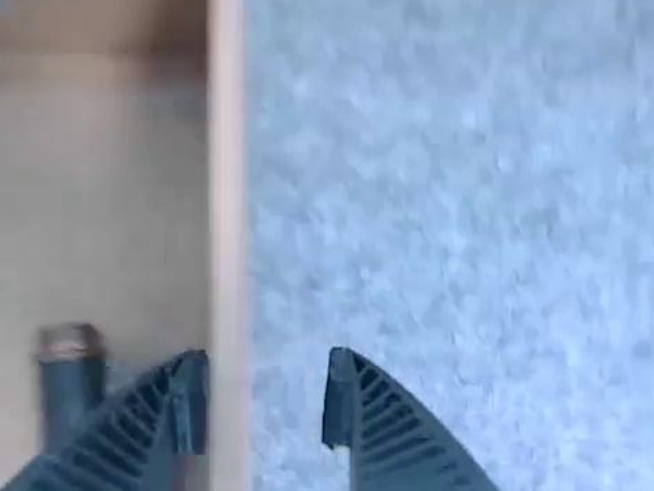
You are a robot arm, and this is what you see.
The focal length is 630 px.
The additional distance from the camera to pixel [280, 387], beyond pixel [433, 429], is 3.9 inches.
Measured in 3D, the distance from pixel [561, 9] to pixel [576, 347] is 4.2 inches.
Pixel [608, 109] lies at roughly 7.9 inches from the camera.
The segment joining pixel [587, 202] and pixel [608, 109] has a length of 1.2 inches.
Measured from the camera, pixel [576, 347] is 7.6 inches away.
